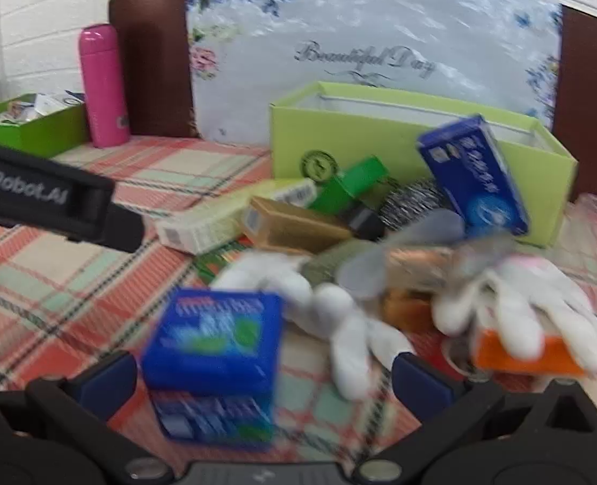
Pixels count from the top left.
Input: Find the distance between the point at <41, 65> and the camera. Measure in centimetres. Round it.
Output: around 62 centimetres
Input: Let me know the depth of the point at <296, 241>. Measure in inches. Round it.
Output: around 10 inches
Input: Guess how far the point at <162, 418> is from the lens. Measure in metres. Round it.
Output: around 0.15 metres
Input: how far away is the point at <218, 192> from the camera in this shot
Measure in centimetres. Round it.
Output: around 39 centimetres
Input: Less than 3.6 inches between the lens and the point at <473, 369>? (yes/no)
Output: no
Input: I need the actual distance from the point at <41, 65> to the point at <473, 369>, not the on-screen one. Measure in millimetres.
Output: around 852 millimetres
